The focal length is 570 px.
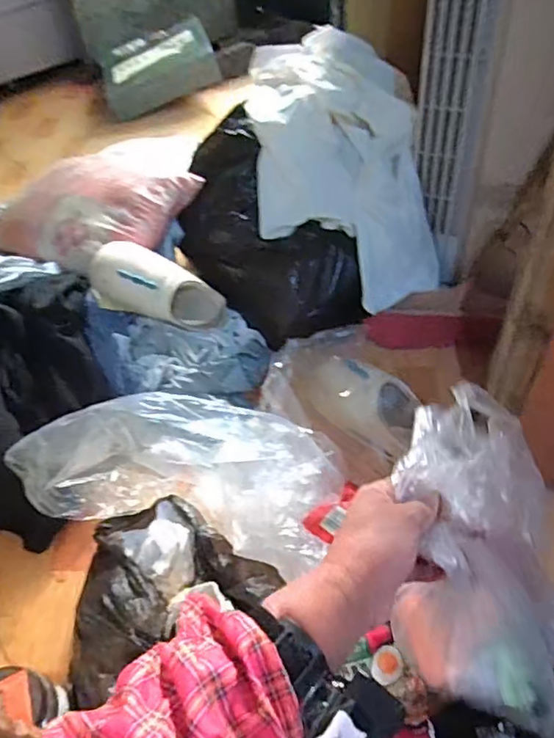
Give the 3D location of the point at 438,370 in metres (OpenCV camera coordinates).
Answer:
(0.324, 0.002, 1.140)

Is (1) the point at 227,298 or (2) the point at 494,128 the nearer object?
(2) the point at 494,128

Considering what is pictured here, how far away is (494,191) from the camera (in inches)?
39.51

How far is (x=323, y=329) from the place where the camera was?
106.6 cm

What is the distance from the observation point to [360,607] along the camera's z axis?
35.8cm

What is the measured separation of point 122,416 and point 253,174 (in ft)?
1.923

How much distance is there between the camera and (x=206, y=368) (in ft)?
3.463

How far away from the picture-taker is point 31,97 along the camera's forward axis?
208.4cm

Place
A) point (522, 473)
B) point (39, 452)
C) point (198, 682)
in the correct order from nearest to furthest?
1. point (198, 682)
2. point (522, 473)
3. point (39, 452)

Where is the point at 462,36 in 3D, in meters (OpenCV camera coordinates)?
(0.277, -0.497, 0.845)

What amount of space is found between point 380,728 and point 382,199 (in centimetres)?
89.9

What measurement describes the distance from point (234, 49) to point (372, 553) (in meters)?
2.302

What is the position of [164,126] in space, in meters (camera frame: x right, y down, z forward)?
(-0.375, -0.813, 1.898)

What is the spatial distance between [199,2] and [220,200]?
1.443 m

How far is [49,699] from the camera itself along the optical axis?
671mm

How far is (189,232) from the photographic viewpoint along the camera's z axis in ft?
3.846

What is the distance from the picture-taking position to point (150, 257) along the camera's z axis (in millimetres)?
1040

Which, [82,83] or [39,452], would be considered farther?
[82,83]

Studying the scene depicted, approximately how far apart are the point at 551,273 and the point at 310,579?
541mm

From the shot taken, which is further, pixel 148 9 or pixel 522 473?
pixel 148 9

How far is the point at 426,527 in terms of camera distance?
0.412 metres

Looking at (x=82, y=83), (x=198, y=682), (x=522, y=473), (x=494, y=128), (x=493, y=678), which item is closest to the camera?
(x=198, y=682)

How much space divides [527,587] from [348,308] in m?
0.653
